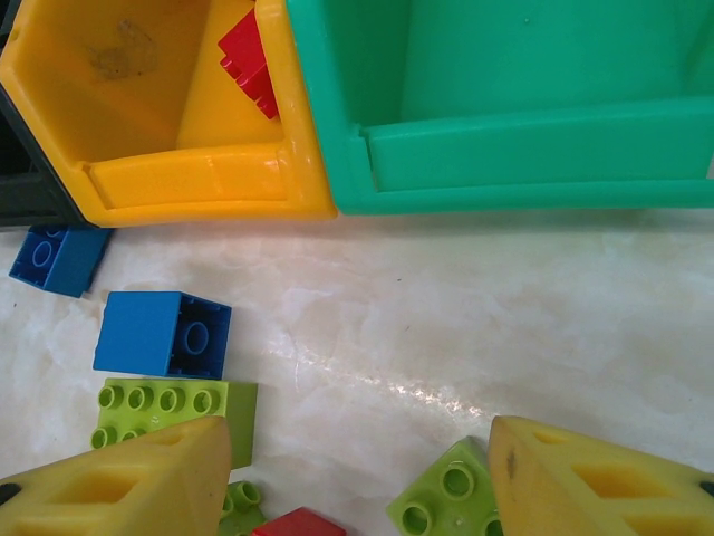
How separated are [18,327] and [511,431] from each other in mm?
271

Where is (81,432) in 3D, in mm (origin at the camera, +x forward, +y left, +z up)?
(206, 130, -76)

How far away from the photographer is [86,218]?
0.634 ft

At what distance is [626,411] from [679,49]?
123 mm

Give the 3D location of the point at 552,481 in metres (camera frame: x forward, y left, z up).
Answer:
(0.065, -0.029, -0.031)

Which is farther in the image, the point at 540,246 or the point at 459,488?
the point at 540,246

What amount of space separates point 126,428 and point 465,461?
132mm

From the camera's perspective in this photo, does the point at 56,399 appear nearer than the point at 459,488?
No

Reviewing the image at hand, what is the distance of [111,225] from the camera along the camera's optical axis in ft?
0.63

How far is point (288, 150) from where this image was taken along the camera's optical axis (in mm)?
143

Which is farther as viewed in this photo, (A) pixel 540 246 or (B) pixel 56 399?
(B) pixel 56 399

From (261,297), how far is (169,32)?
0.15m

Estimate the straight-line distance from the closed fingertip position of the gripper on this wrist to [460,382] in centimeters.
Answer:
6.7

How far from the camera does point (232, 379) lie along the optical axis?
0.602 feet

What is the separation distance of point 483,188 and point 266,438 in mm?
123

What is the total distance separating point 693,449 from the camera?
0.404ft

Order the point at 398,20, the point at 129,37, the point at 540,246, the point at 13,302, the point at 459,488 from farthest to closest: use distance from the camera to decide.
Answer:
1. the point at 13,302
2. the point at 129,37
3. the point at 398,20
4. the point at 540,246
5. the point at 459,488

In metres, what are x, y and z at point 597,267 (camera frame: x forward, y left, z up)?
(0.144, -0.080, 0.002)

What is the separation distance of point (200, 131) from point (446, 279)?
5.93 inches

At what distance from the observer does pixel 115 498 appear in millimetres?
72

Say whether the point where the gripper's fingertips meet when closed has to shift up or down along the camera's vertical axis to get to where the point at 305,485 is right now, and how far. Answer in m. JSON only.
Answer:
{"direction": "down", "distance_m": 0.043}

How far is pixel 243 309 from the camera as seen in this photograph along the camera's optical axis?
0.625 feet

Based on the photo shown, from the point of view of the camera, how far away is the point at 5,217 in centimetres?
21.8

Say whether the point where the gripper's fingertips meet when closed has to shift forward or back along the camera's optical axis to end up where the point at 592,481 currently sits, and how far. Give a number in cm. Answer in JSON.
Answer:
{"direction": "back", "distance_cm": 2.2}

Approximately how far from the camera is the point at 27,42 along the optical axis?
0.16m

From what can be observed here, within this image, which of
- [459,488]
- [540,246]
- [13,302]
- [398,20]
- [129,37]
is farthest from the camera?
[13,302]

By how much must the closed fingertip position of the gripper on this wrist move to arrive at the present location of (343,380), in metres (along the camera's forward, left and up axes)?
(0.073, 0.006, -0.005)
